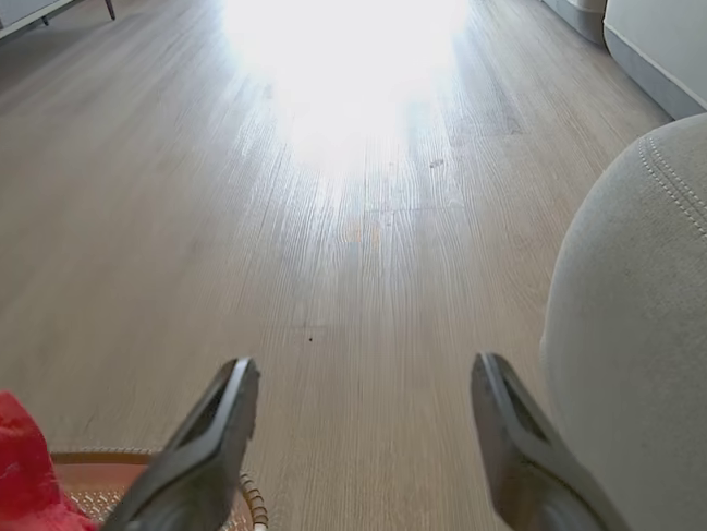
Prompt: I'm wondering how far the spot at pixel (616, 263) is from the spot at pixel (168, 101). Report lengths in inches.
Response: ~55.7 inches

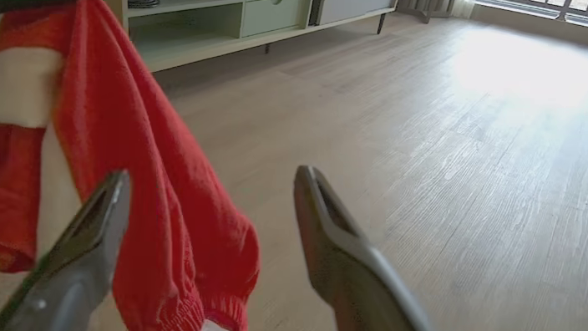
Prompt: I'm wondering how far the spot at pixel (285, 328) is from the spot at pixel (547, 105). Report lengths in inches.
Response: ~65.9 inches

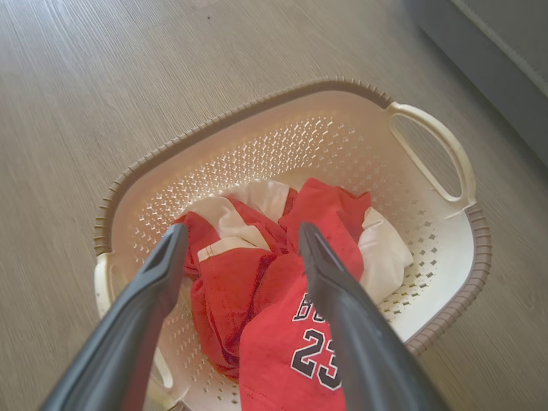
Prompt: I'm wondering how far the spot at pixel (64, 25) is from the spot at pixel (107, 115). Report lengths in inches.
Response: ~8.1 inches

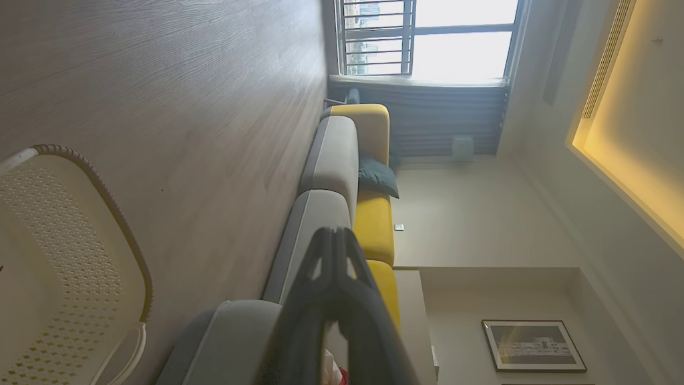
Prompt: I'm wondering how far the spot at pixel (614, 335) is from the spot at pixel (618, 154). Report lengths in inches.
Response: ~60.4 inches

